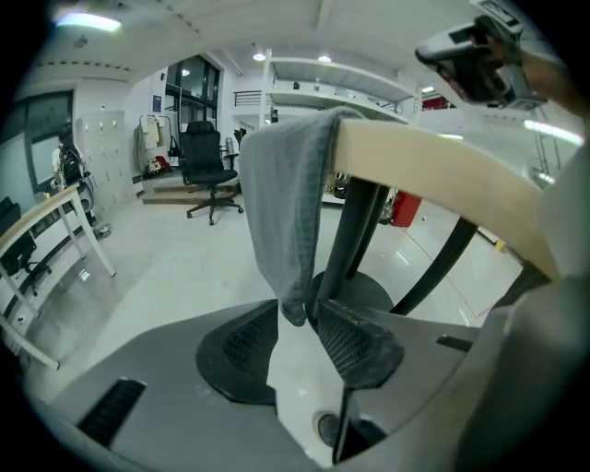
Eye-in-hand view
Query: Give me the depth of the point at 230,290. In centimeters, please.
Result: Estimated at 78.0 centimeters.
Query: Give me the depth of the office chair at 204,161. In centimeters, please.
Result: Estimated at 139.2 centimeters.
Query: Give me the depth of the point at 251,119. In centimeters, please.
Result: Estimated at 596.0 centimeters.
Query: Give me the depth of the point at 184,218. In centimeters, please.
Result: Estimated at 144.5 centimeters.
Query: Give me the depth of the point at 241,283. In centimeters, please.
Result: Estimated at 83.7 centimeters.
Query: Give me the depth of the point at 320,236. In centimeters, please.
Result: Estimated at 136.3 centimeters.
